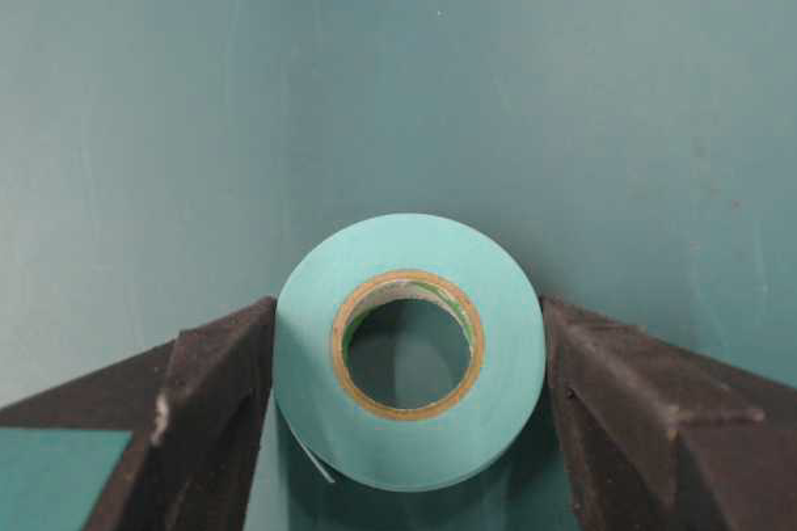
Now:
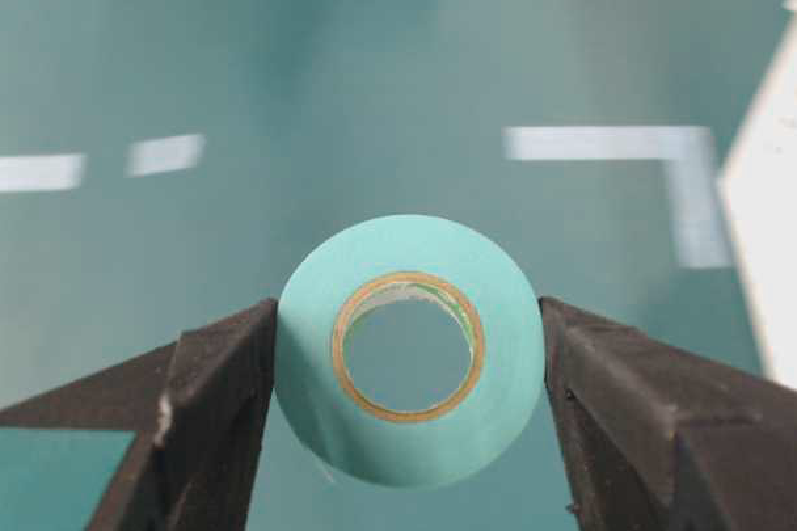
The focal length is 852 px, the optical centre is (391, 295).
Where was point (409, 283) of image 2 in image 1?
moved
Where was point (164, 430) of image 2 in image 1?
on the gripper
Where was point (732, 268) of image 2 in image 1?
out of view
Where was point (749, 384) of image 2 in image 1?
on the gripper
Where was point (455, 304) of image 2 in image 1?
moved
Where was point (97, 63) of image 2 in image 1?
out of view
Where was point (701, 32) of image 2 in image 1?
out of view
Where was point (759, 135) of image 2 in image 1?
out of view
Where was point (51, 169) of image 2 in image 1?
out of view
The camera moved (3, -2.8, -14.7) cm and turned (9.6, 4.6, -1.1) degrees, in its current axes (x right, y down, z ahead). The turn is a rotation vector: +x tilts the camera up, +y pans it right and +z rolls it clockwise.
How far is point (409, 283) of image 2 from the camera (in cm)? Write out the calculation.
In image 1: it moved, so can't triangulate
Depth by eye ≈ 16.6 cm
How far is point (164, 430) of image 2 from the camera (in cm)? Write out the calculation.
In image 1: it moves with the camera, so can't triangulate
Depth by eye ≈ 9.4 cm
